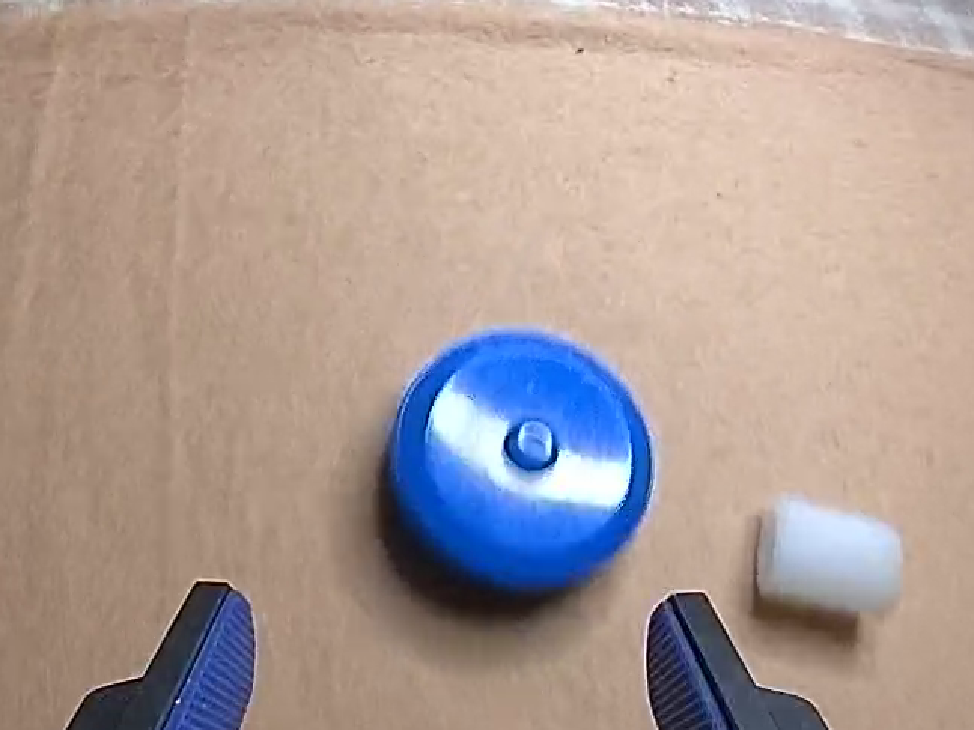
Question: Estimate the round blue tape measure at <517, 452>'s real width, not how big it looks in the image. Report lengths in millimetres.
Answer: About 50mm across.

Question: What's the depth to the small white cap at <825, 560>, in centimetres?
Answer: 17.4cm, roughly.

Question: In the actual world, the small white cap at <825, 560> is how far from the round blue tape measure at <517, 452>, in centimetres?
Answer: Approximately 6.7cm.

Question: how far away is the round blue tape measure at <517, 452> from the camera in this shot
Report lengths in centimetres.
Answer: It's about 17.0cm away.

